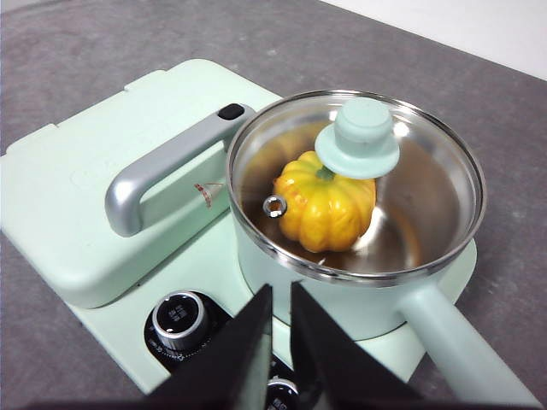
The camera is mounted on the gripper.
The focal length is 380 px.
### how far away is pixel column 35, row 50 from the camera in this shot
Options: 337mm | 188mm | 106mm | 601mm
601mm

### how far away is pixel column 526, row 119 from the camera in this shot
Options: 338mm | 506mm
506mm

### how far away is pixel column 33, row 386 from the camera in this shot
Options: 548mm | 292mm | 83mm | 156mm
292mm

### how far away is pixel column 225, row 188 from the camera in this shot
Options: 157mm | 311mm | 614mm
311mm

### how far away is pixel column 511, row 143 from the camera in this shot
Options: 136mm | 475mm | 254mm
475mm

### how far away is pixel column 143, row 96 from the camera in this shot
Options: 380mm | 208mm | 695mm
380mm

